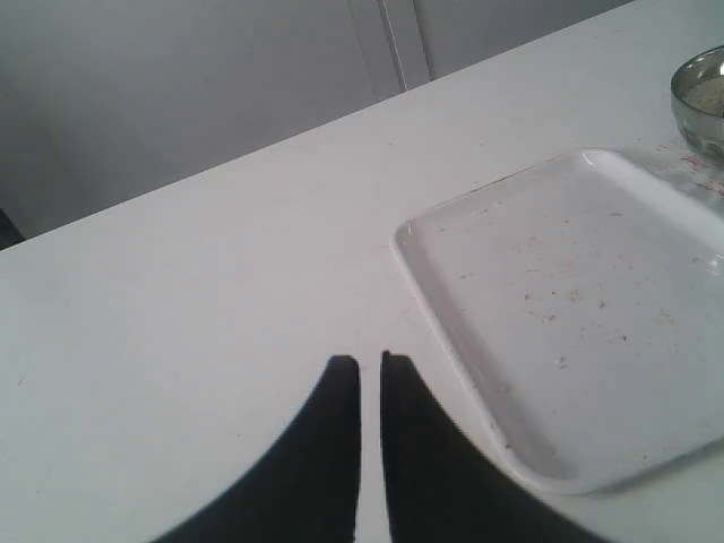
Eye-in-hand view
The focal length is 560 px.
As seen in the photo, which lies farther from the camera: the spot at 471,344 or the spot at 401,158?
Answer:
The spot at 401,158
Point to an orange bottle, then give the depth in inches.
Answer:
I don't see the orange bottle anywhere in the frame.
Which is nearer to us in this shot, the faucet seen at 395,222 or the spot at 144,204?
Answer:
This image doesn't seem to have a faucet in it.
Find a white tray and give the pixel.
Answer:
566,318
